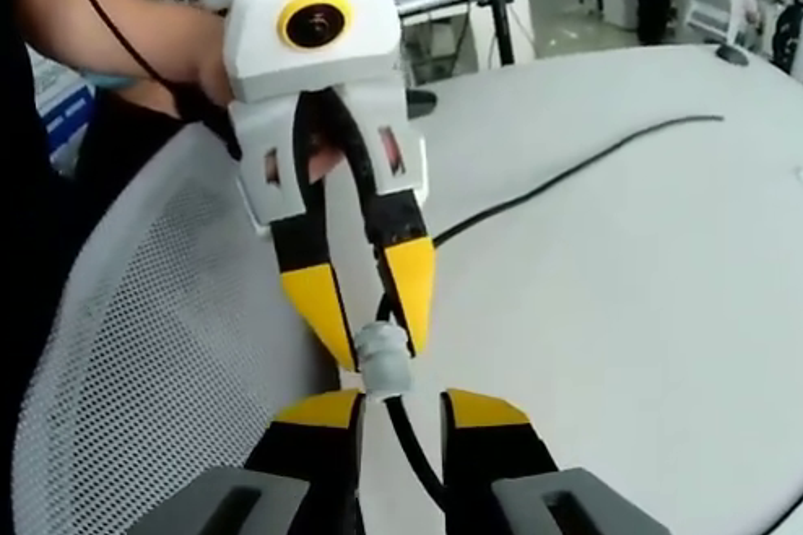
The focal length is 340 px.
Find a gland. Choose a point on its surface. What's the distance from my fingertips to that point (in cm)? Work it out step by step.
Where the fingertips would meet: at (399, 383), depth ≈ 12.5 cm
Gland: at (384, 356), depth ≈ 12.3 cm
Ahead = object depth − fingertip depth = 12.3 − 12.5 = -0.2 cm
Right of the fingertips ≈ -0.6 cm
Down from the fingertips ≈ -1.2 cm
Distance = √(ahead² + right² + down²) = √((-0.2)² + (-0.6)² + (-1.2)²) = 1.4 cm
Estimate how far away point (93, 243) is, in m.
0.158
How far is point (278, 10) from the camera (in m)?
0.099
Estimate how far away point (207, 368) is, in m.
0.182
